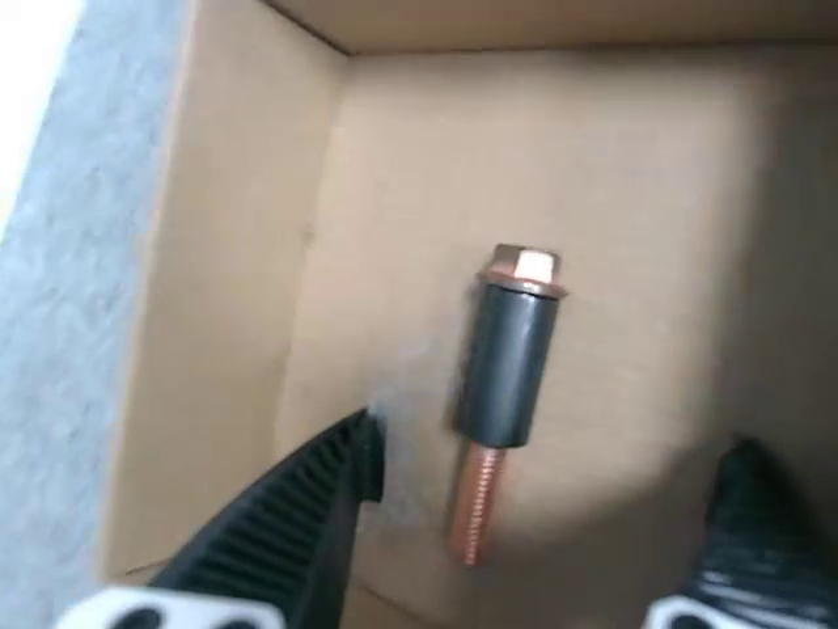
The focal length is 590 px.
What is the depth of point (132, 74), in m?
0.245
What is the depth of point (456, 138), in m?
0.160
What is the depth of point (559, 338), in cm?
14.2
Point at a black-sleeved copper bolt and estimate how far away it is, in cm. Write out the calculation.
Location: (508, 367)
Endpoints: (475, 563), (529, 249)
Apparent span = sqrt((529 - 475)^2 + (563 - 249)^2) = 319 px
True span: about 7.6 cm
Depth = focal length * true span / apparent span = 590 * 7.6 / 319 = 14.1 cm
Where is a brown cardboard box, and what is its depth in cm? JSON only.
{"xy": [223, 264], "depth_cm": 15.6}
